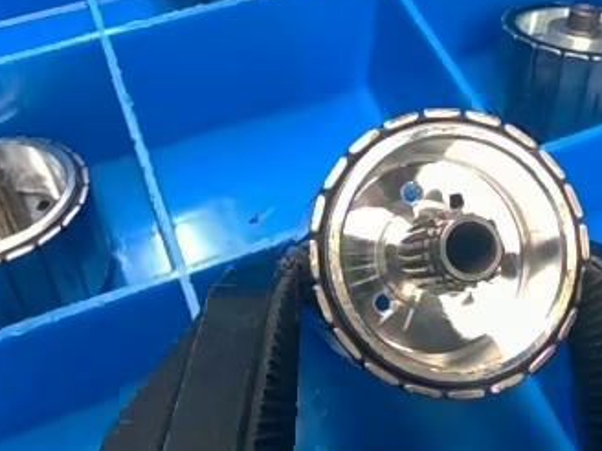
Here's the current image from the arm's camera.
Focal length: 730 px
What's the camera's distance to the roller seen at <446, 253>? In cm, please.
9.0 cm
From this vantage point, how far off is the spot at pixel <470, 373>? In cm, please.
8.9 cm
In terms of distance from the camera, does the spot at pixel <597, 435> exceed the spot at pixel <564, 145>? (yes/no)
No
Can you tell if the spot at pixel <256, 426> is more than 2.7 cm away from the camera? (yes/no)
Yes
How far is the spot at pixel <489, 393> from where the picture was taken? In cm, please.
8.9 cm
